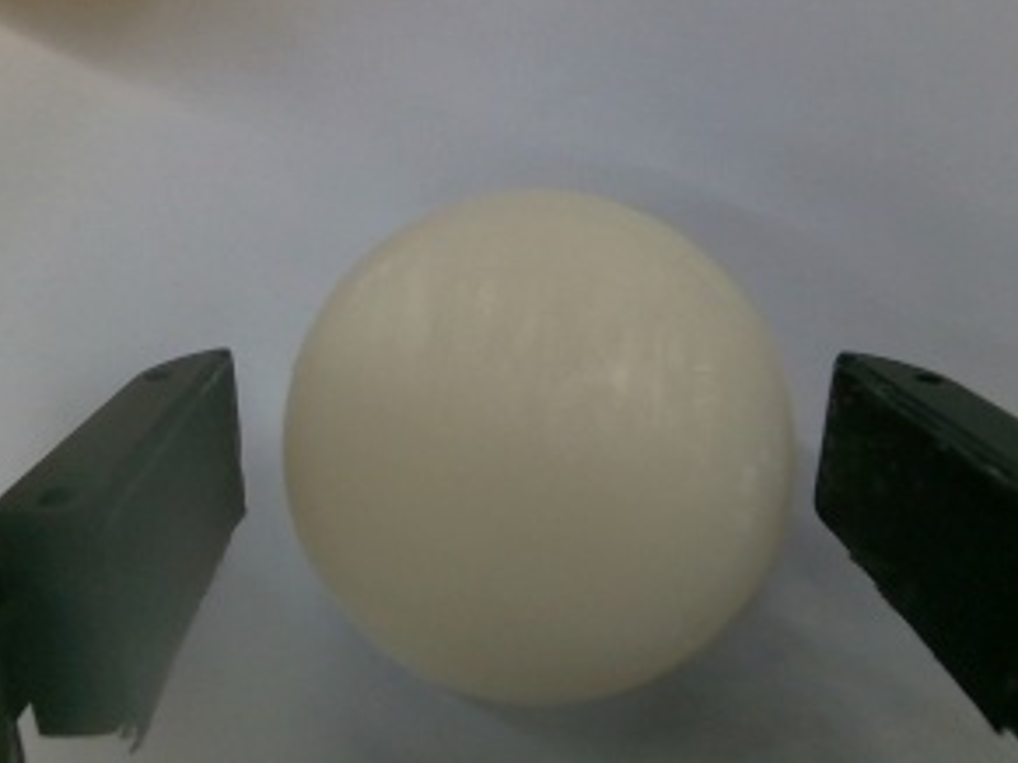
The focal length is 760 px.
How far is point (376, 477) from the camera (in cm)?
9.3
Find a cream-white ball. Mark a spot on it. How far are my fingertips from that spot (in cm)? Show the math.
Where the fingertips would meet: at (520, 386), depth ≈ 11.2 cm
Cream-white ball: at (540, 418), depth ≈ 9.1 cm
Forward = object depth - fingertip depth = 9.1 - 11.2 = -2.1 cm
Right of the fingertips ≈ 0.1 cm
Down from the fingertips ≈ 0.3 cm
Total distance = √(forward² + right² + down²) = √((-2.1)² + 0.1² + 0.3²) = 2.1 cm
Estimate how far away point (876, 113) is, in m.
0.133
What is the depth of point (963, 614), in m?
0.071
